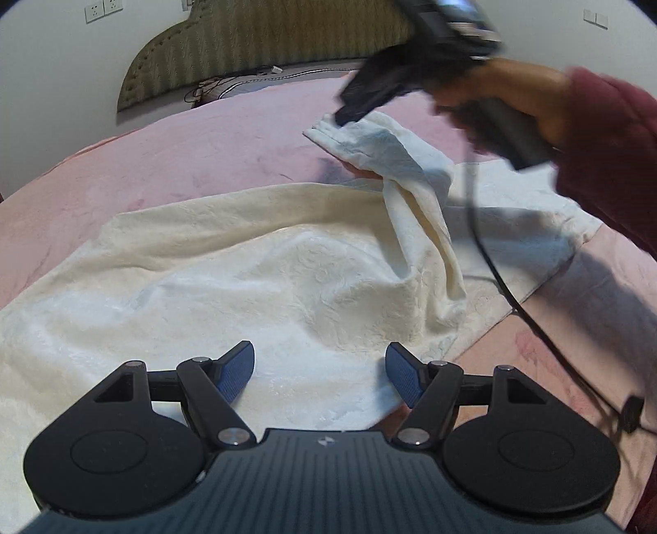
Please report the distance between the lens and the pink blanket at (205, 152). Roughly is fine. Write 'skip' for anything that's not in the picture.
=> 396 mm
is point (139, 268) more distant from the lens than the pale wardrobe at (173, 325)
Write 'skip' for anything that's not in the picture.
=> skip
Do you have the green headboard in sight?
=> yes
